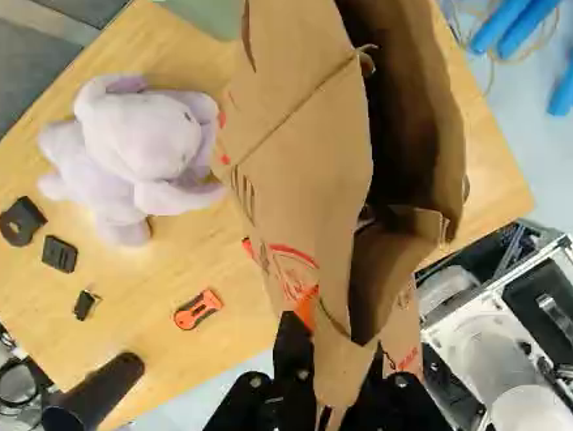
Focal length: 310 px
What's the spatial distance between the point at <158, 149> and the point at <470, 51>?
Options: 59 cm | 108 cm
108 cm
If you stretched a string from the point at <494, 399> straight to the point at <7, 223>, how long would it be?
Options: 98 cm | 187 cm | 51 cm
98 cm
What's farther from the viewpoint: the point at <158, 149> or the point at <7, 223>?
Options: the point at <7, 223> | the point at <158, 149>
the point at <7, 223>
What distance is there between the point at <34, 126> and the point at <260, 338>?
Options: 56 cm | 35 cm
56 cm
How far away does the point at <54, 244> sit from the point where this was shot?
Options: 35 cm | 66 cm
66 cm
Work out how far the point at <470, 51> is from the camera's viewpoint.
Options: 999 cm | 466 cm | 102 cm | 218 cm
102 cm
